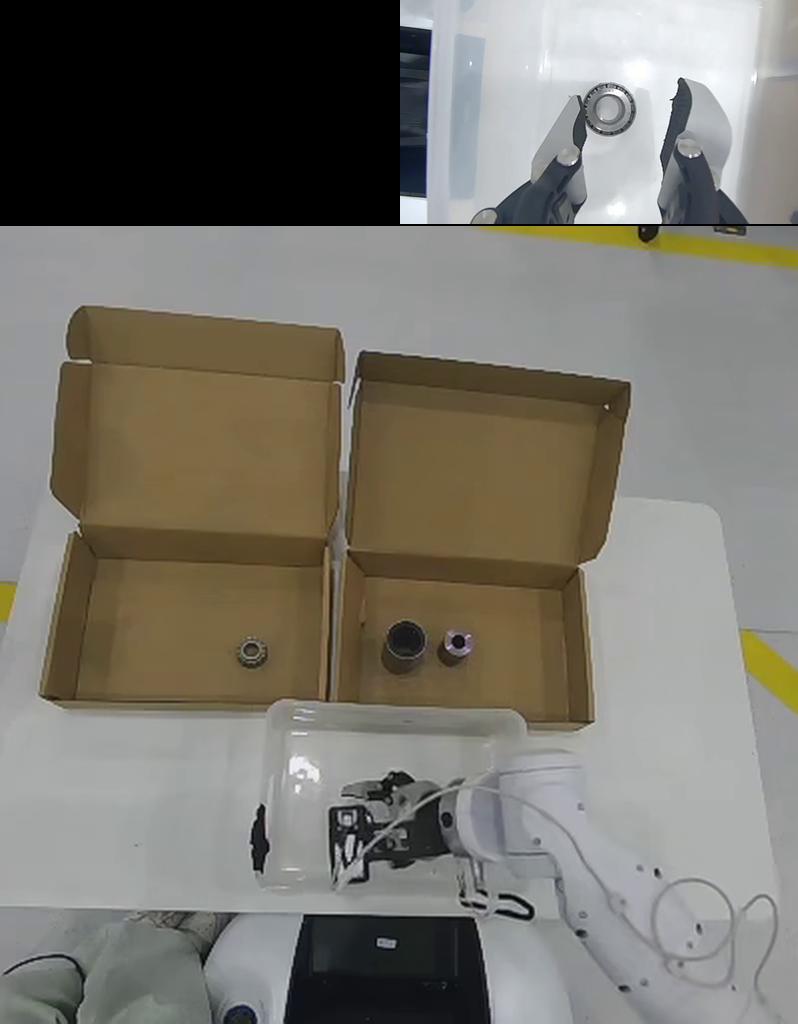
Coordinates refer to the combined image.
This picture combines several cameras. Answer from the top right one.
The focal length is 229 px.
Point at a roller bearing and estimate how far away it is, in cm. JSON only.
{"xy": [611, 113], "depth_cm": 16.5}
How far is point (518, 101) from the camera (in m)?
0.170
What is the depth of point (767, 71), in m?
0.171
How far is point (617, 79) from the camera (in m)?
0.173
